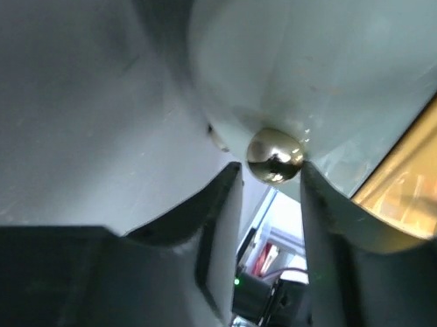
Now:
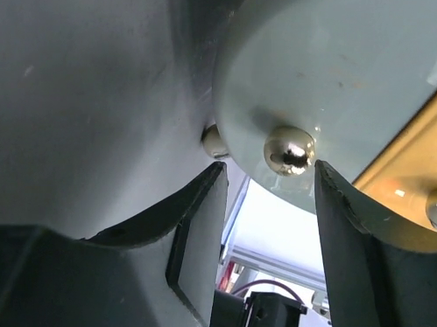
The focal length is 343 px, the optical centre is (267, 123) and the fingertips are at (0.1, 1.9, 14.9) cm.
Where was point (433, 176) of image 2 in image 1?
out of view
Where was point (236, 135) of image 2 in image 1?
[227, 133]
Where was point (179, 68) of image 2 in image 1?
[161, 58]
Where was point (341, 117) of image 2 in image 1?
[325, 123]
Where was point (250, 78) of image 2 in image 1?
[222, 76]
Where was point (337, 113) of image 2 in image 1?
[320, 118]
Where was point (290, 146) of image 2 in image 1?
[273, 152]
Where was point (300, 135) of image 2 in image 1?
[285, 139]
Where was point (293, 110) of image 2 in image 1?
[274, 113]
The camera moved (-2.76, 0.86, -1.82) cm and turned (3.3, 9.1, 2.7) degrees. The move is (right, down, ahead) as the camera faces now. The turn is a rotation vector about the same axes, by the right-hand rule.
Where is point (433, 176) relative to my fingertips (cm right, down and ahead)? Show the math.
Same point in image 1: out of view, so can't triangulate
Depth ≈ 14.6 cm
Right of the camera = (x − centre x) × depth / focal length = (433 − 267) × 14.6 / 343 = 7.1 cm
Down from the camera = (y − centre y) × depth / focal length = (176 − 123) × 14.6 / 343 = 2.3 cm
Offset = (right, down, depth) − fingertips = (7.1, 2.3, 14.6) − (0.1, 1.9, 14.9) = (7.0, 0.4, -0.3) cm
Between the fingers? no
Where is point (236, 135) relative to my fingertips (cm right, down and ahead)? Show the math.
Same point in image 1: (227, 133)
Lens distortion: small
Without the rotation = (227, 133) rotated by (-3.3, -9.1, -2.7) degrees = (171, 157)
Shift in x = 171 − 236 = -65 px
Pixels from centre = 171 − 267 = -96 px
Depth = (focal length × move right − pixels from centre × move ahead) / shift = (343 × (-2.76) − (-96) × (-1.82)) / (-65) = (-946.68 − 174.72) / (-65) = -1121.4 / (-65) = 17.3 cm
Right of the camera = (x − centre x) × depth / focal length = (236 − 267) × 17.3 / 343 = -1.6 cm
Down from the camera = (y − centre y) × depth / focal length = (135 − 123) × 17.3 / 343 = 0.6 cm
Offset = (right, down, depth) − fingertips = (-1.6, 0.6, 17.3) − (0.1, 1.9, 14.9) = (-1.7, -1.3, 2.4) cm
Between the fingers? no
